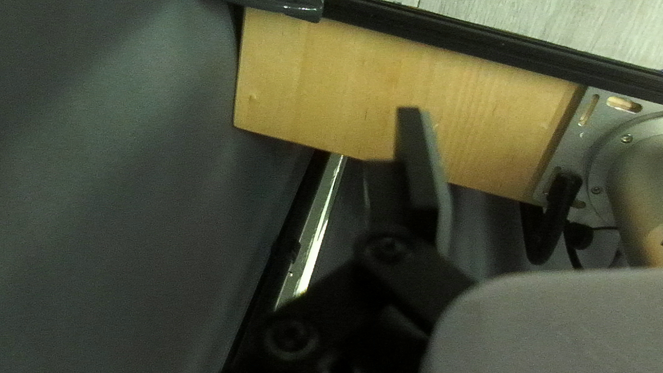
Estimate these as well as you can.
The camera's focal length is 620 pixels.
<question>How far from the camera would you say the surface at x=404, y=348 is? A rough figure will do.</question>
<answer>Estimated at 4 inches.</answer>
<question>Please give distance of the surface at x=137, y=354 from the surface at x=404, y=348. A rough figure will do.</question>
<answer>It comes to 16 inches.</answer>
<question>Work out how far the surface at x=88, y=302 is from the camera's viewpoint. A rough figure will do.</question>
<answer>16 inches or so.</answer>
